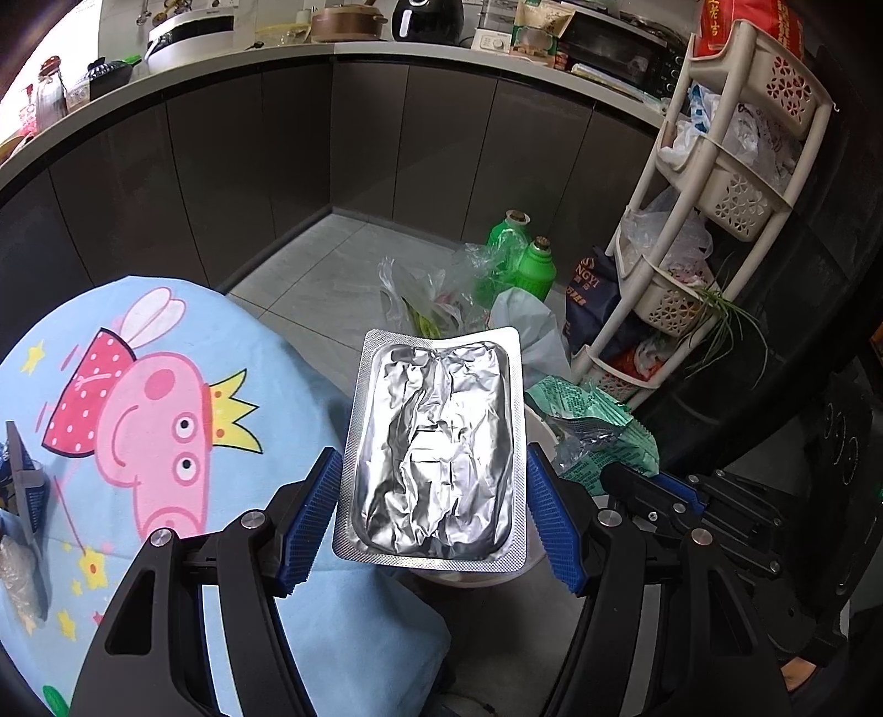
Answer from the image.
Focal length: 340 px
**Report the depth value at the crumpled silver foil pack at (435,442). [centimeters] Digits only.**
11.5

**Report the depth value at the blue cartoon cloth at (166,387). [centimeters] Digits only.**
18.4

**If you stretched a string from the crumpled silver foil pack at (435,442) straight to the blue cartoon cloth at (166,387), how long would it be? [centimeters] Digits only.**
20.0

